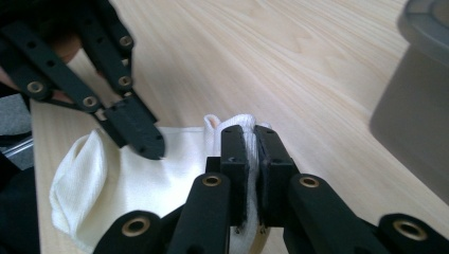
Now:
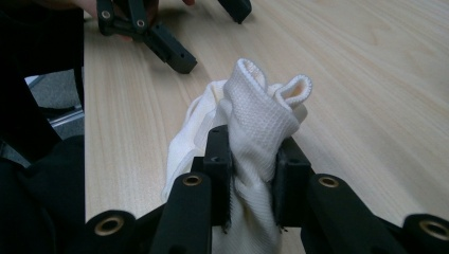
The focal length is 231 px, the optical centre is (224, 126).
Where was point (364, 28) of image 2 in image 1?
[290, 37]
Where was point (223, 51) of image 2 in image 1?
[167, 69]
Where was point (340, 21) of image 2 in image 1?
[270, 32]
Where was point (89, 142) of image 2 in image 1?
[40, 173]
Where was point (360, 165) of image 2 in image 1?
hidden
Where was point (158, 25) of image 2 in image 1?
moved
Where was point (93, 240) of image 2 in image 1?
on the gripper
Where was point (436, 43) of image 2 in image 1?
[346, 48]
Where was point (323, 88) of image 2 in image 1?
[256, 97]
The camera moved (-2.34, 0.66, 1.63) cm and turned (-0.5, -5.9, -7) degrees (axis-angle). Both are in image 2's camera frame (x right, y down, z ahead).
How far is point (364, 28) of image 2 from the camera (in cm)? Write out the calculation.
In image 1: (290, 37)
Lens distortion: small
Without the rotation = (290, 37) rotated by (0.5, 5.9, 7) degrees = (328, 42)
Parallax in x = 328 - 364 = -36 px
Pixels from centre = 328 - 224 = 104 px
Depth = (focal length × move right - pixels from centre × move ahead) / parallax = (231 × (-2.34) - 104 × 1.63) / (-36) = (-540.54 - 169.52) / (-36) = -710.06 / (-36) = 19.7 cm
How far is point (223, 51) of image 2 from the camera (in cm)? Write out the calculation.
In image 1: (167, 69)
Lens distortion: small
Without the rotation = (167, 69) rotated by (0.5, 5.9, 7) degrees = (199, 63)
Parallax in x = 199 - 223 = -24 px
Pixels from centre = 199 - 224 = -25 px
Depth = (focal length × move right - pixels from centre × move ahead) / parallax = (231 × (-2.34) - (-25) × 1.63) / (-24) = (-540.54 - (-40.75)) / (-24) = -499.79 / (-24) = 20.8 cm
